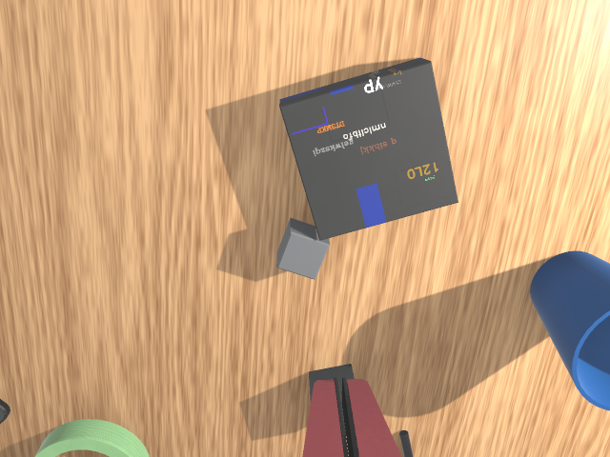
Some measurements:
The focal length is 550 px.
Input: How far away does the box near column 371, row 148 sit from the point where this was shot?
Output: Somewhere near 0.37 m.
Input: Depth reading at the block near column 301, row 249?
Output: Close to 0.40 m.
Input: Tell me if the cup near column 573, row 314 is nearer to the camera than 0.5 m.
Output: yes
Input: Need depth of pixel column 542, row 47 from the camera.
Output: It's 0.38 m away.
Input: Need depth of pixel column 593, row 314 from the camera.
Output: I'd estimate 0.35 m.
